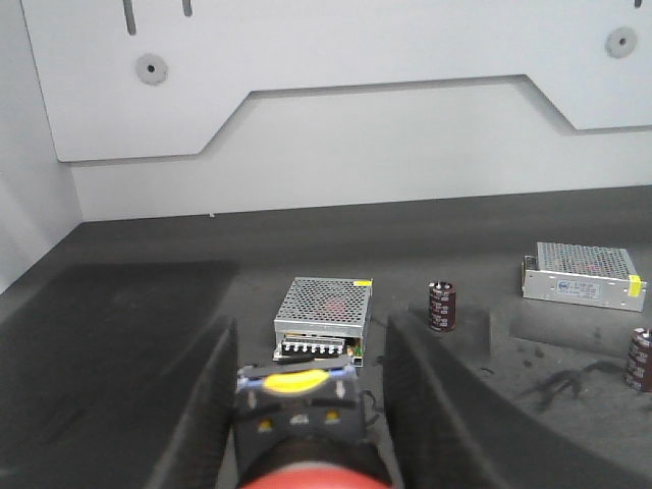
Figure out whether the surface at (564,181) or the surface at (526,465) is nearer the camera.
[A] the surface at (564,181)
[B] the surface at (526,465)
=> [B] the surface at (526,465)
Figure out whether the surface at (448,130) or the surface at (243,457) is nearer the camera.
[A] the surface at (243,457)
[B] the surface at (448,130)
=> [A] the surface at (243,457)
Figure out whether the surface at (387,30) or the surface at (312,437) is nearer the camera.
[A] the surface at (312,437)
[B] the surface at (387,30)
=> [A] the surface at (312,437)
What's the spatial distance between the surface at (387,30) and the surface at (448,130)?
[A] 5.1 in
[B] 2.8 in
[C] 9.0 in
[D] 1.6 in
=> [C] 9.0 in
Estimate how far from the lens the surface at (274,339) is.
[A] 15.2 in
[B] 10.2 in
[C] 22.7 in
=> [C] 22.7 in
The surface at (526,465) and the surface at (564,181): distance?
[A] 27.3 in
[B] 43.3 in
[C] 108.7 in
[D] 68.6 in
=> [B] 43.3 in
Calculate the distance from the surface at (274,339) to the surface at (243,457).
[A] 10.2 in
[B] 5.4 in
[C] 35.8 in
[D] 19.1 in
=> [D] 19.1 in
